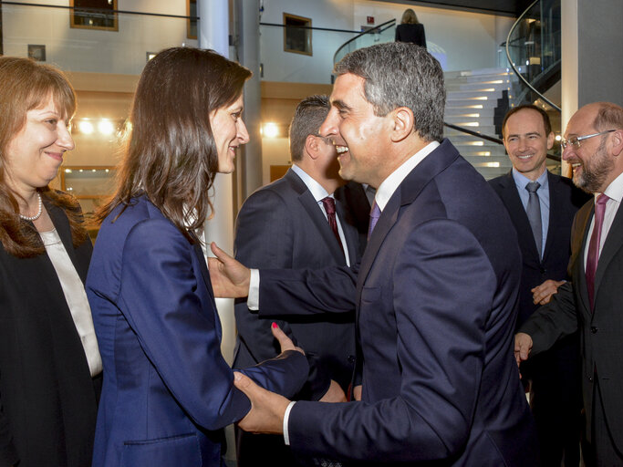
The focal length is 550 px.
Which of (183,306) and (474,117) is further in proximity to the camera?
(474,117)

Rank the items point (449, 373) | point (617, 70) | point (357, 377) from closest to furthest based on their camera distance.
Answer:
point (449, 373)
point (357, 377)
point (617, 70)

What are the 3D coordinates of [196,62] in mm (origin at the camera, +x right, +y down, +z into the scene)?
(-310, -461, 1493)

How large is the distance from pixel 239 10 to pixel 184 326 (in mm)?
8272

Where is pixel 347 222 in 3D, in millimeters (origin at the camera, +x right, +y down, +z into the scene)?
(191, -61, 2956)

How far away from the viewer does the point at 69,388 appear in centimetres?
177

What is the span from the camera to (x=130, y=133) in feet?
4.91

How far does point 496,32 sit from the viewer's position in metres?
18.3

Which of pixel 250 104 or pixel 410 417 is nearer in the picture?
pixel 410 417

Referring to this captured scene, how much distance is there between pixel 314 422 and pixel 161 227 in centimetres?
58

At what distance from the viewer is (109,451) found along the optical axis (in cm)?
134

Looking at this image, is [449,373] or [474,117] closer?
[449,373]

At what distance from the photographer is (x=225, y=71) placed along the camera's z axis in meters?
1.53

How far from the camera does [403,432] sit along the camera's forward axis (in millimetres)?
1210

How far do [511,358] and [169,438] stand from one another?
2.92 feet

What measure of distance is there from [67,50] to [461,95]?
7.80m

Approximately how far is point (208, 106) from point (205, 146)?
116 millimetres

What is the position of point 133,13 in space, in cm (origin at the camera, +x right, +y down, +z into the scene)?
(-318, -394, 989)

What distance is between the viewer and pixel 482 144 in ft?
32.5

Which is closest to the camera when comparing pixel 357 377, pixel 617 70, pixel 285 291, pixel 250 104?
pixel 357 377

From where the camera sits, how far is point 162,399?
1.33m

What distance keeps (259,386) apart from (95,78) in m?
9.72

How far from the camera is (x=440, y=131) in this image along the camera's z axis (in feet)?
5.03
